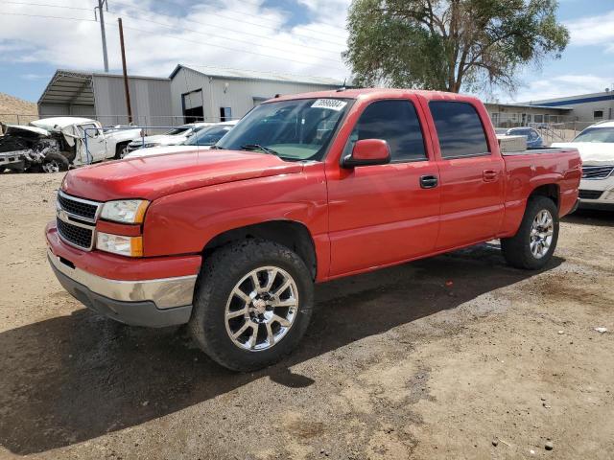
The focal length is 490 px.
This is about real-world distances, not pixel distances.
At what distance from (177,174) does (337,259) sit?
130cm

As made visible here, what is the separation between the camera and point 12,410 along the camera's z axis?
9.43ft

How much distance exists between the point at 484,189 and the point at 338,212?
182cm

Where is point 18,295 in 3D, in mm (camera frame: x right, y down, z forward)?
(-2797, 638, 4750)

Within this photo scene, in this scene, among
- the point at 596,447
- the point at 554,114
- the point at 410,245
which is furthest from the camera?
the point at 554,114

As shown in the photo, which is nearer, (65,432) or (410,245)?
(65,432)

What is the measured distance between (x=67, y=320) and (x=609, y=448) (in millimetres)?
3964

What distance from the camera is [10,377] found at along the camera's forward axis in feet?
10.7

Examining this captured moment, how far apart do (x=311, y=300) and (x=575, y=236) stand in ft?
18.6

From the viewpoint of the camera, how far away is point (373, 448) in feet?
8.13

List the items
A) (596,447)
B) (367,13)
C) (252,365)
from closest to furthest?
(596,447) < (252,365) < (367,13)

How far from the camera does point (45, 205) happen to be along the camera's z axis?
10109 mm

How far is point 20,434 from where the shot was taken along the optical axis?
8.68ft

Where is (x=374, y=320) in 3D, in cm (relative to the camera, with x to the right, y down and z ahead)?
(57, 77, 413)

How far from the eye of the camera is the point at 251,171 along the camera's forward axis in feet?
10.4

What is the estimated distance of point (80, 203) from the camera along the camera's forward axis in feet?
10.3

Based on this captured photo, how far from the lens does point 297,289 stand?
11.0ft

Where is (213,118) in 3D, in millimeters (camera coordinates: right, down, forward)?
(-5882, -7028, 30781)

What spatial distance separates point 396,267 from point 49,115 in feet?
130

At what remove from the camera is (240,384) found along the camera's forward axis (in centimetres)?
311

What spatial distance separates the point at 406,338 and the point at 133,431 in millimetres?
2040

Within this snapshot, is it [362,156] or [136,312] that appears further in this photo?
[362,156]

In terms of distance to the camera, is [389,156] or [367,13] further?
[367,13]
